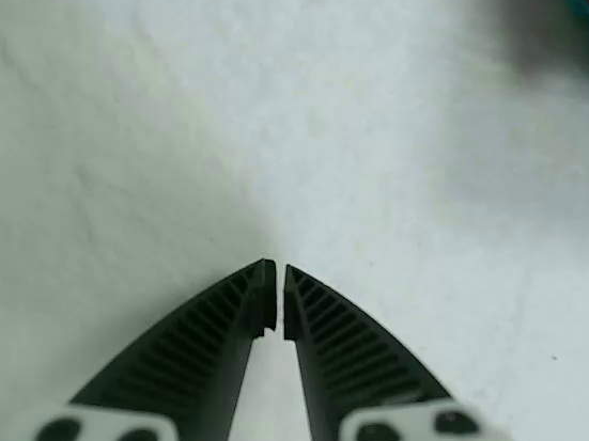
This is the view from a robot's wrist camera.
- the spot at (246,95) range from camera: 5 in.
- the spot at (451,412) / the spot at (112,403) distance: 2 in.
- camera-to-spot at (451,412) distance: 3 in.
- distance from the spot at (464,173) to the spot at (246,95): 3 in.
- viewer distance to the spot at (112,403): 3 in.
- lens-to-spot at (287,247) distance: 5 in.
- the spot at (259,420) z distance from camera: 5 in.
